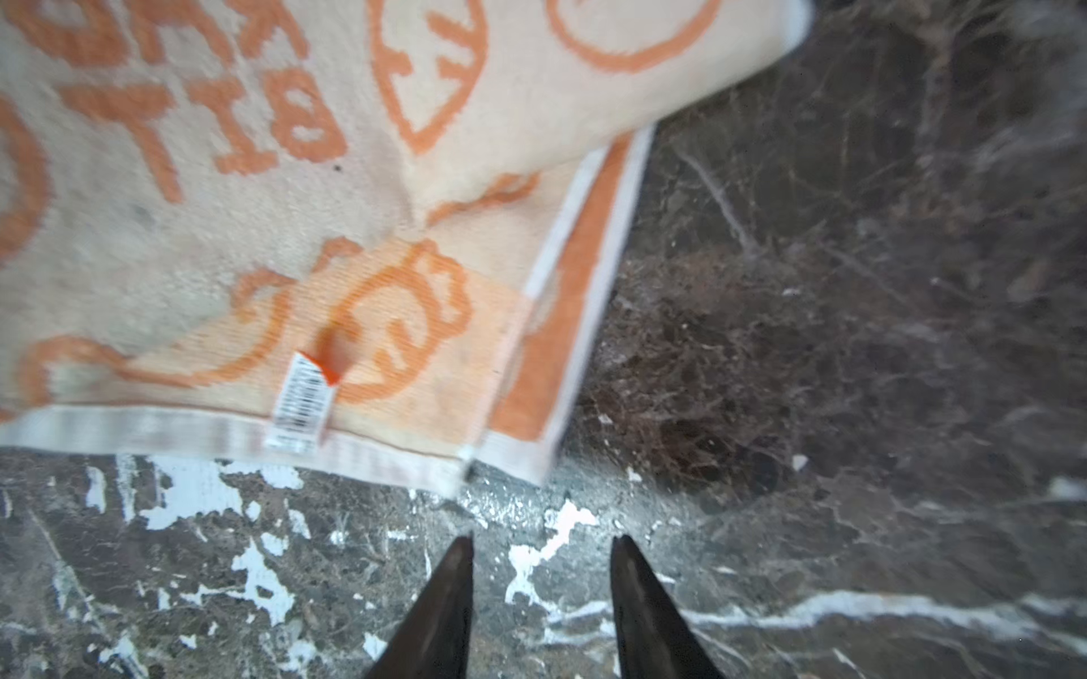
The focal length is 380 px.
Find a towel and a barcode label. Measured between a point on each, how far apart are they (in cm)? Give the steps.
Towel: pixel (319, 201), depth ≈ 11.2 cm
Barcode label: pixel (303, 404), depth ≈ 15.1 cm
Difference in the image plane ≈ 6.8 cm
Depth difference = 15.1 - 11.2 = 3.9 cm
Straight-line distance = √(difference in the image plane² + depth difference²) = √(6.8² + 3.9²) = 7.8 cm
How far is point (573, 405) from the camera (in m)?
0.137
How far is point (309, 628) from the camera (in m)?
0.176
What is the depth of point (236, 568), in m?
0.184
